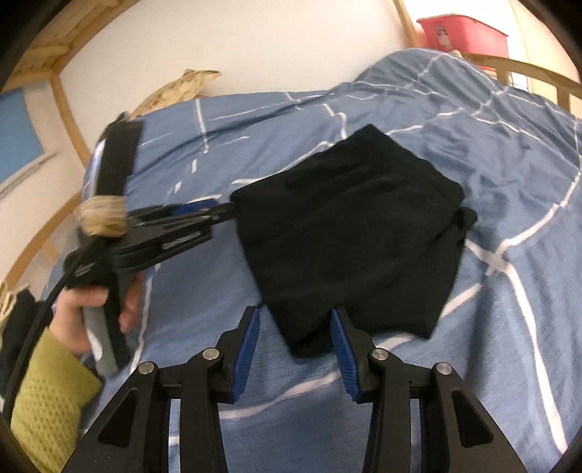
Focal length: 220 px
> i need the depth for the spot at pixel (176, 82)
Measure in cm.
Roughly 52.8 cm
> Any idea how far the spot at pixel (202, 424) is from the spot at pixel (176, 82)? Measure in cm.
Roughly 87.5 cm
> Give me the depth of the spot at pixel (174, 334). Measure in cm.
Roughly 16.6 cm
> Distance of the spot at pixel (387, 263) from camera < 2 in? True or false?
False
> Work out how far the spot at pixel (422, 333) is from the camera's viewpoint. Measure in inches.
Roughly 4.1 in
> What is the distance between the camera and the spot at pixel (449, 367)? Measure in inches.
Roughly 2.4 in
